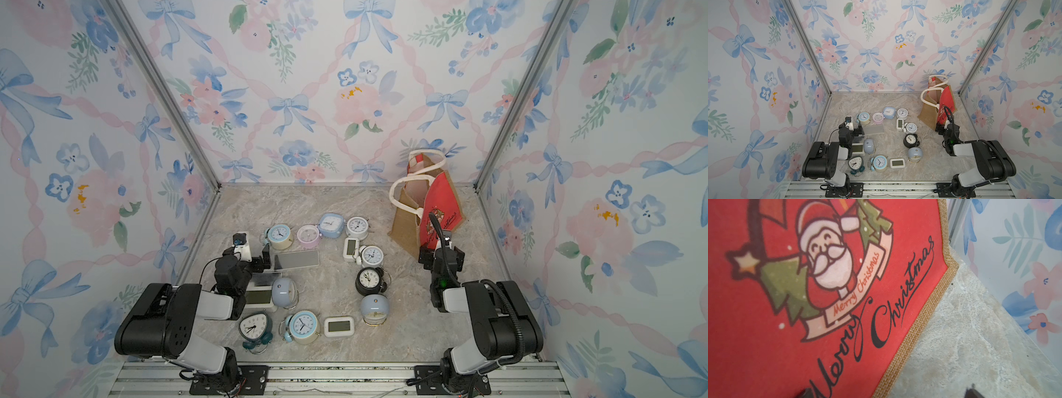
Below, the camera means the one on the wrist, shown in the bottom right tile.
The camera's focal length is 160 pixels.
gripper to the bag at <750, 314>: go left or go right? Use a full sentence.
Compared with the jaws, the bag at <750, 314> is off to the left.
